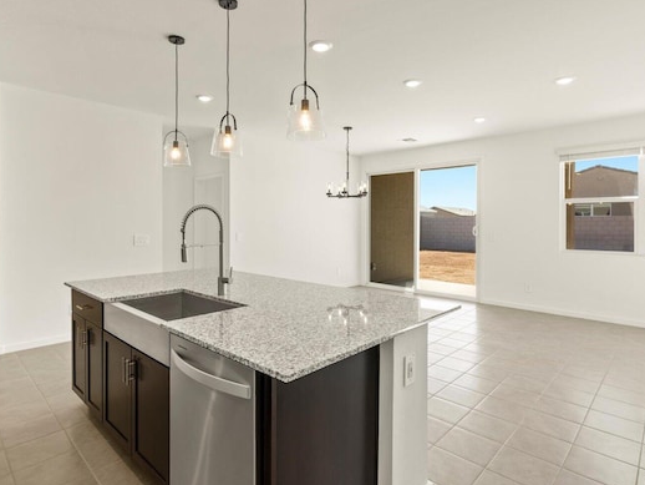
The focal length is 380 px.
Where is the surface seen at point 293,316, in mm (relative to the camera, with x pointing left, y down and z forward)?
(133, 334, 1731)

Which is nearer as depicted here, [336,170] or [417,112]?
[417,112]

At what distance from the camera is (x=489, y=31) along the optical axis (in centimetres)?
260

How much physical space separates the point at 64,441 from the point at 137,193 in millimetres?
2903

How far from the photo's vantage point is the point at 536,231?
17.9 ft

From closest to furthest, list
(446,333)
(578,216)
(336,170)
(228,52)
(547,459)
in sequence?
(547,459), (228,52), (446,333), (578,216), (336,170)

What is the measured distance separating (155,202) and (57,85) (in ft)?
5.03

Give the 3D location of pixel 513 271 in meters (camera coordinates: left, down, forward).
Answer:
(-2.91, 0.43, 5.71)

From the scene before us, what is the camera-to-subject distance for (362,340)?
136cm

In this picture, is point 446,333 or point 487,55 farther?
point 446,333

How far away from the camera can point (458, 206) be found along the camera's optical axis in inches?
265

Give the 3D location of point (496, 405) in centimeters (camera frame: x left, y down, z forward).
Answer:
(-125, 117, 273)

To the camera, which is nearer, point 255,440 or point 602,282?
point 255,440

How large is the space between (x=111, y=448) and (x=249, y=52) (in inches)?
112

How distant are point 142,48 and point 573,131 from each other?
5.29 m

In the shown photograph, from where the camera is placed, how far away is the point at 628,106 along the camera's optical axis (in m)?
4.28

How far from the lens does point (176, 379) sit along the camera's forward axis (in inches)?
61.5

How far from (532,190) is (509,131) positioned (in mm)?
921

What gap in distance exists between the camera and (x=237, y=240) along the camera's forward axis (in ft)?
18.1

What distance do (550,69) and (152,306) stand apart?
372 centimetres

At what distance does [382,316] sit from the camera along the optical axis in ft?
5.60

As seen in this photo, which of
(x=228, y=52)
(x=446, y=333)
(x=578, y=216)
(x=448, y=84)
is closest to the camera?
(x=228, y=52)

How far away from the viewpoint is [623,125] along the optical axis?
4.72m
